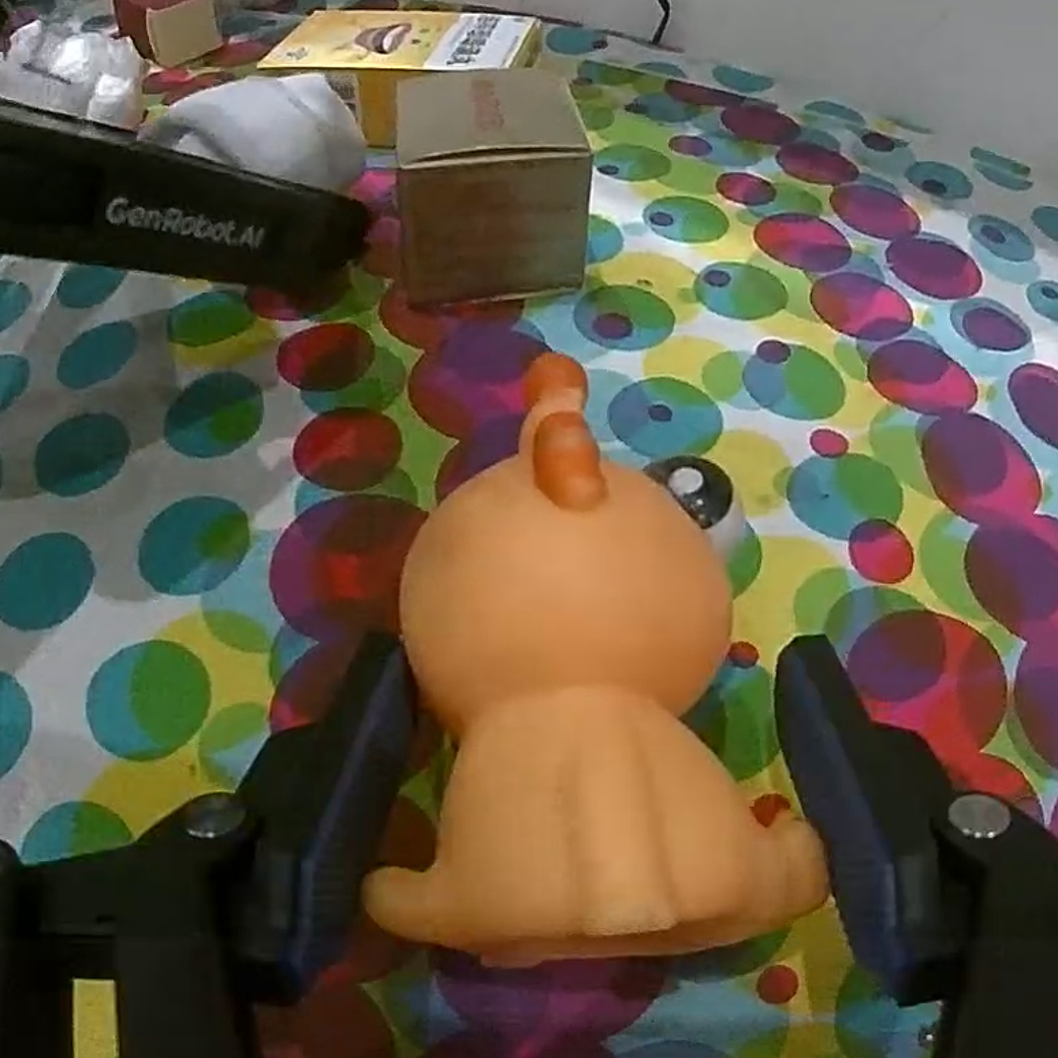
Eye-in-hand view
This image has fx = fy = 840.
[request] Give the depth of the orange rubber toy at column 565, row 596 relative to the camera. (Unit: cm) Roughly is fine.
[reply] 9 cm
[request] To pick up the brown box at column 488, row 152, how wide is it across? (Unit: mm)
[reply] 43 mm
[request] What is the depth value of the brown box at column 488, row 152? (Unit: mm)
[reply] 175 mm
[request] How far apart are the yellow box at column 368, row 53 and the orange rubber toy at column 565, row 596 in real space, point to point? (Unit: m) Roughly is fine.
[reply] 0.21 m
